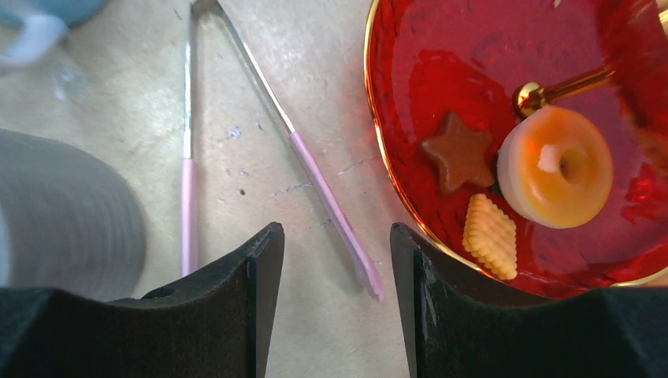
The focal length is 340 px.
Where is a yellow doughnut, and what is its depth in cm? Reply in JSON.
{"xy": [555, 159], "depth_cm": 18.1}
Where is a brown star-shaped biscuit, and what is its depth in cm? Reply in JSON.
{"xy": [455, 147], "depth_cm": 19.5}
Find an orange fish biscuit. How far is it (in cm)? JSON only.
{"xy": [490, 228], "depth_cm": 18.4}
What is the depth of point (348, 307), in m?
0.193
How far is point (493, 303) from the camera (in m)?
0.063
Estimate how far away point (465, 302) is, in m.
0.064
